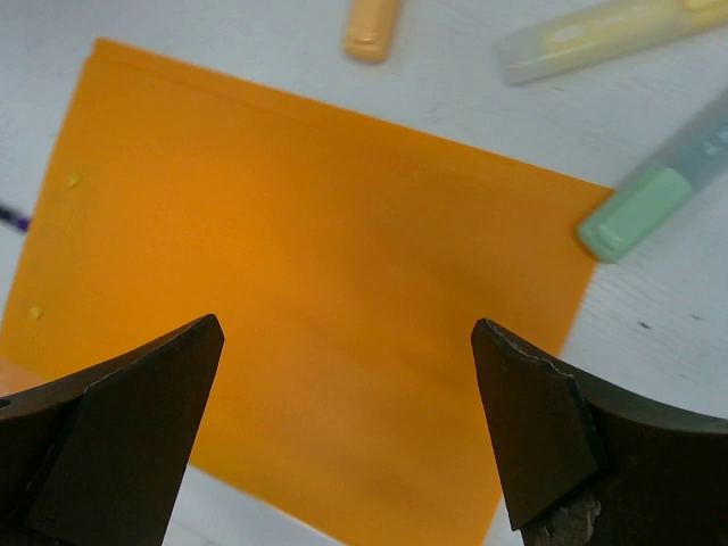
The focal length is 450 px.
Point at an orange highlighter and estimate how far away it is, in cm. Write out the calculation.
Position in the image: (372, 19)
Opposite edges: (348, 23), (393, 33)
Apparent size = √((393 − 348)² + (33 − 23)²) = 46 px
Actual size ≈ 2.3 cm
Distance from the camera = focal length × actual size ÷ apparent size = 450 × 2.3 ÷ 46 = 22.5 cm
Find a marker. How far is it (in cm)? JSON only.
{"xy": [694, 159], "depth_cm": 19.7}
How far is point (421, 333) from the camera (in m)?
0.227
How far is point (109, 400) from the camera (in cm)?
8.5
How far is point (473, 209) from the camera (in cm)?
22.1
